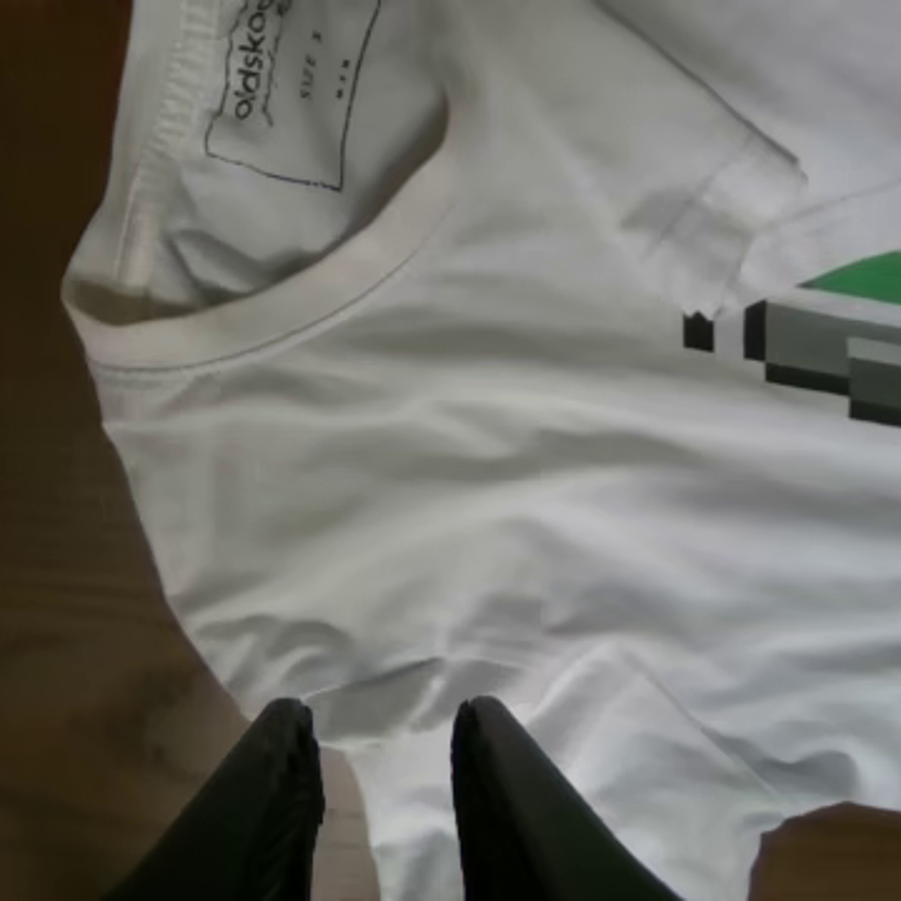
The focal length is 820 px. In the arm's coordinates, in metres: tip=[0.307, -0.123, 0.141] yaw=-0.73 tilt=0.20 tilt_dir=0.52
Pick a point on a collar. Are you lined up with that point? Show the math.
Collar: at (269, 316)
Spot straight below the gripper: (350, 438)
Gap right in the picture ≈ -0.021 m
Gap up in the picture ≈ 0.034 m
Picture right, in the arm's axes = (cos(yaw), sin(yaw)) = (cos(-0.73), sin(-0.73)) = (0.745, -0.667)
Picture up, in the arm's axes = (-sin(yaw), cos(yaw)) = (0.667, 0.745)
Move = gap right · picture right + gap up · picture up = -0.021 · (0.745, -0.667) + 0.034 · (0.667, 0.745) = (0.007, 0.039) m
Target = tip + move = (0.307, -0.123) + (0.007, 0.039) = (0.314, -0.084) m
Length of the move = √(0.007² + 0.039²) = 0.040 m
Lined up (within 0.02 m)? 0.040 ≥ 0.02, so no
